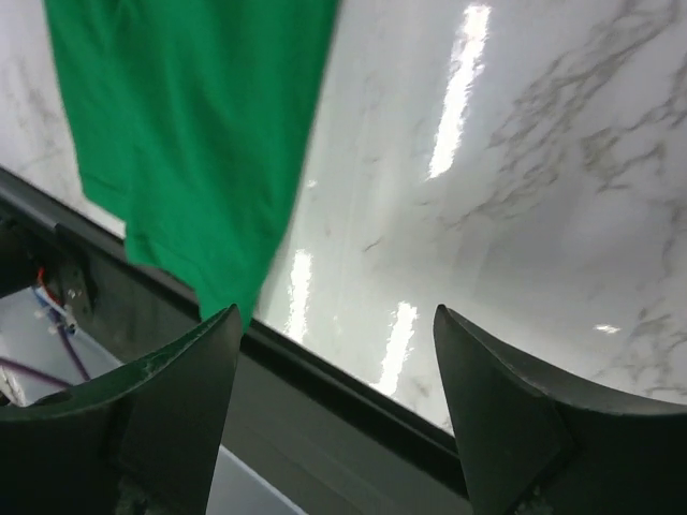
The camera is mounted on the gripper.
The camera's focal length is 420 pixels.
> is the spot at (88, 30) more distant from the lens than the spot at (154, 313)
no
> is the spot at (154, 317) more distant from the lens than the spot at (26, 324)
no
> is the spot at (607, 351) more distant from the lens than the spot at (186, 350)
yes
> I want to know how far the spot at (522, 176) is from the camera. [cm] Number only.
13.2
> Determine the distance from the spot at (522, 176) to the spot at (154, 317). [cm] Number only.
28.6
